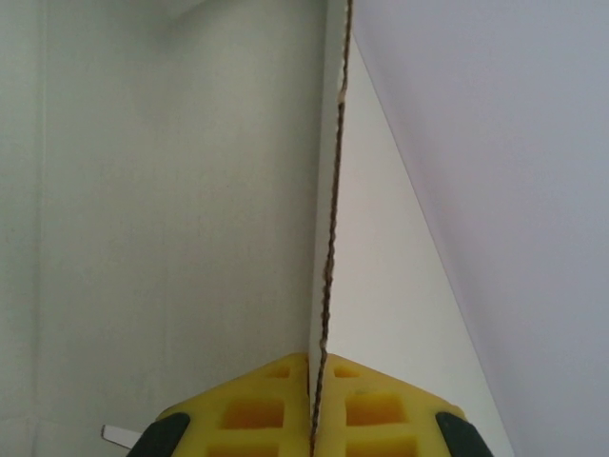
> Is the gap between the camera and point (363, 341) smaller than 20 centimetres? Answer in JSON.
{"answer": false}
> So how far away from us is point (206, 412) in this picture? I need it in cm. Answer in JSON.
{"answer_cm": 6}
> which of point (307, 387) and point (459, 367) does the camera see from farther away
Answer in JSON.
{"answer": "point (459, 367)"}
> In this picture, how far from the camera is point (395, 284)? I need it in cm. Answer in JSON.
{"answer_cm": 40}
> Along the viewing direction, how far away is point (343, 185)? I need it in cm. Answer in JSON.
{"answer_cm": 38}
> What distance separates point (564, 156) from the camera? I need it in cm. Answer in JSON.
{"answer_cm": 49}
